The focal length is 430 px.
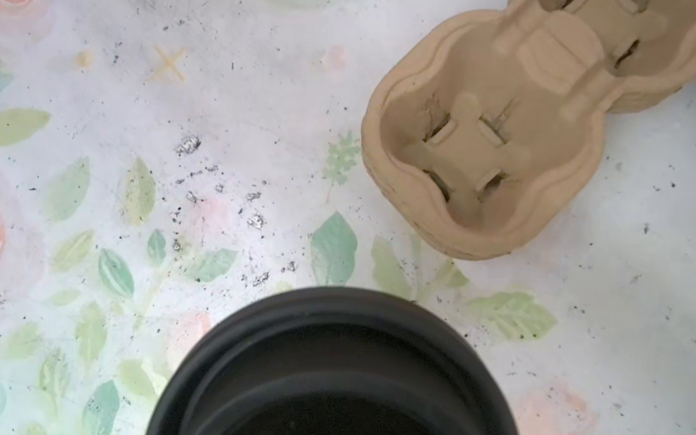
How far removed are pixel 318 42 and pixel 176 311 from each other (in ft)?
0.65

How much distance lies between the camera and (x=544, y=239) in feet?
0.89

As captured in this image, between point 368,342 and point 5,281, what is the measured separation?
31.1 cm

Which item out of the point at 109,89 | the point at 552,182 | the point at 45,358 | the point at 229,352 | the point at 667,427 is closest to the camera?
the point at 229,352

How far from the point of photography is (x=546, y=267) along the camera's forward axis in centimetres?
26.6

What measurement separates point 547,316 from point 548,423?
59mm

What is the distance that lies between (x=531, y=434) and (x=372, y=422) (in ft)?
0.70

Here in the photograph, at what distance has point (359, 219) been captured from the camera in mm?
279

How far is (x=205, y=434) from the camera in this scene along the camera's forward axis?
0.246 feet

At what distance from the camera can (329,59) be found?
0.30 metres

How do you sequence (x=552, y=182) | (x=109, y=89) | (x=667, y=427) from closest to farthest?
(x=552, y=182) → (x=667, y=427) → (x=109, y=89)

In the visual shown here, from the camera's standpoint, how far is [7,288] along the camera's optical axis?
0.922ft

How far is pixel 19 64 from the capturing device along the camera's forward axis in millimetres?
317

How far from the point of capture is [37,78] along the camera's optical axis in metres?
0.31

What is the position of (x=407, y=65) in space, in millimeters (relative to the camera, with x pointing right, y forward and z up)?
(30, 228, 71)

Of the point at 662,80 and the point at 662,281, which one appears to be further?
the point at 662,281

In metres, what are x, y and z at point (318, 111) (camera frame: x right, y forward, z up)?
(-0.021, 0.296, 0.064)

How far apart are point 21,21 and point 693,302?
0.49 meters

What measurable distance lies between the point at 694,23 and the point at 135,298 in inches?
13.60

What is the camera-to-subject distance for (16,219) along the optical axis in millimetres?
291

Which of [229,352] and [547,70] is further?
[547,70]

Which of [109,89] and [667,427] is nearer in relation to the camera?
[667,427]

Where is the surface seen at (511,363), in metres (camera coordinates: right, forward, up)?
(0.099, 0.254, -0.084)
